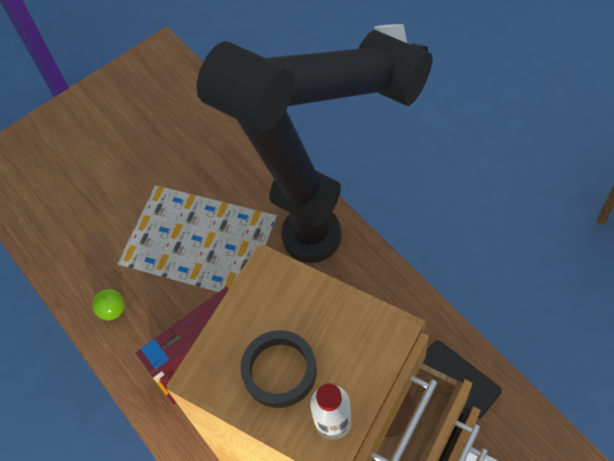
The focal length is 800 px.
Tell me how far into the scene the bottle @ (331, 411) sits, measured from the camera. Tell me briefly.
95 centimetres.
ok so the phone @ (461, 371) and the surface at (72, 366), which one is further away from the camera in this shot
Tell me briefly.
The surface at (72, 366) is more distant.
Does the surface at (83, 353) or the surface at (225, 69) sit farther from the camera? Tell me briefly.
It's the surface at (83, 353).
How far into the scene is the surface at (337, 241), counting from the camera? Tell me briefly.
The surface at (337, 241) sits about 169 centimetres away.
